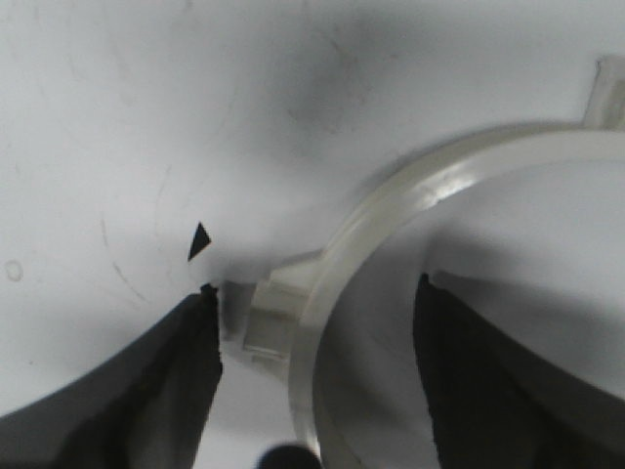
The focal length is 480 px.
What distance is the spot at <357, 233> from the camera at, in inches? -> 4.6 inches
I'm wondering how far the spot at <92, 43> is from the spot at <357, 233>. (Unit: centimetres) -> 7.9 centimetres
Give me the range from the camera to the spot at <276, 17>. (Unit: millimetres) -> 113 millimetres
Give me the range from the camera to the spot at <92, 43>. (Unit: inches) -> 4.6 inches
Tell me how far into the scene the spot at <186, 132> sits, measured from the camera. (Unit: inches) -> 4.7 inches
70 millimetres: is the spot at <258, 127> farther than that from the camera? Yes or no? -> yes
